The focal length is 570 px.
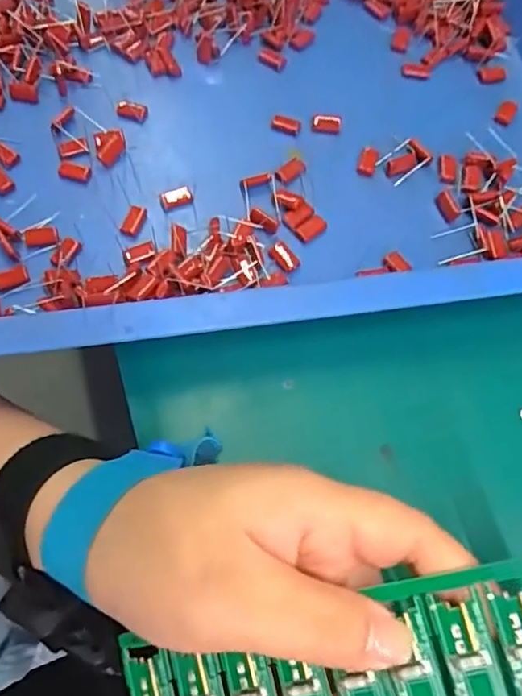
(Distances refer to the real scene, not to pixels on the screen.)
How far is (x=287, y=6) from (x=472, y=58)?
115mm

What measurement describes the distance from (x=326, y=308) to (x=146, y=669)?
149 millimetres

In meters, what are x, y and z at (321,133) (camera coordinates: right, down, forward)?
(0.032, -0.118, 0.316)

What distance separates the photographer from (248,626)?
0.16 m

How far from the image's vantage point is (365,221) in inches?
11.90

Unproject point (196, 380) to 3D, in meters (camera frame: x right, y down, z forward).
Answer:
(-0.031, 0.015, 0.270)

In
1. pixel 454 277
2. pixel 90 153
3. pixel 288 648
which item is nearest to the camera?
pixel 288 648

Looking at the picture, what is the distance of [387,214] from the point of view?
305 millimetres

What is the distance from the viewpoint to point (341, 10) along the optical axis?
36.3 cm

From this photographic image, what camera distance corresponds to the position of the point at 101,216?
283mm

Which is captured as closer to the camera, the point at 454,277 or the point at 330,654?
the point at 330,654

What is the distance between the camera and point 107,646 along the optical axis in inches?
8.90

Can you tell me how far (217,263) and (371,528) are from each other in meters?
0.15

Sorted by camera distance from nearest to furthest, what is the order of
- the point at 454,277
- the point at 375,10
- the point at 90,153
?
the point at 454,277
the point at 90,153
the point at 375,10

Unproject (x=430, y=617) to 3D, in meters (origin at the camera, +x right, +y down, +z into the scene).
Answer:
(0.050, 0.081, 0.178)

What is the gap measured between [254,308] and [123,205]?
0.10 meters

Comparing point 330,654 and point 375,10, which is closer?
point 330,654

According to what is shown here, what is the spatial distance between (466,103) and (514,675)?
29.3 cm

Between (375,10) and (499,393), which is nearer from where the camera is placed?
(499,393)

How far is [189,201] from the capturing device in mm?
292

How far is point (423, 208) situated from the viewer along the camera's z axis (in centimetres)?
30.7

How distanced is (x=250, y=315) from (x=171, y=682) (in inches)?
5.32

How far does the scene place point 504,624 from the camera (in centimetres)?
17.5
